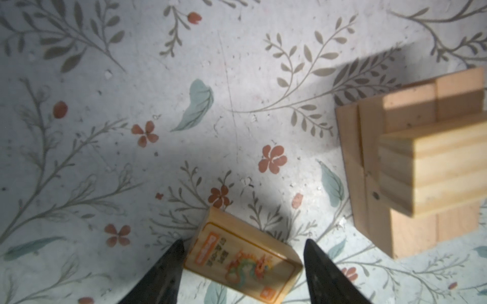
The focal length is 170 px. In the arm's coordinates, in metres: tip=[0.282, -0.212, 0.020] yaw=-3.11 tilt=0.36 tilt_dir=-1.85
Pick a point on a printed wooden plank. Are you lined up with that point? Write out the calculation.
Printed wooden plank: at (244, 266)
Where the gripper would land: (242, 251)
Error right in the picture ≈ 0.001 m
Error up in the picture ≈ -0.002 m
Picture right, in the arm's axes = (cos(yaw), sin(yaw)) = (cos(-3.11), sin(-3.11)) = (-1.000, -0.032)
Picture up, in the arm's axes = (-sin(yaw), cos(yaw)) = (0.032, -1.000)
Move = error right × picture right + error up × picture up = 0.001 × (-1.000, -0.032) + (-0.002) × (0.032, -1.000) = (-0.001, 0.002) m
Target = tip + move = (0.282, -0.212) + (-0.001, 0.002) = (0.281, -0.210) m
Distance to move = √((-0.001)² + 0.002²) = 0.002 m
Lined up (within 0.02 m)? 0.002 < 0.02, so yes
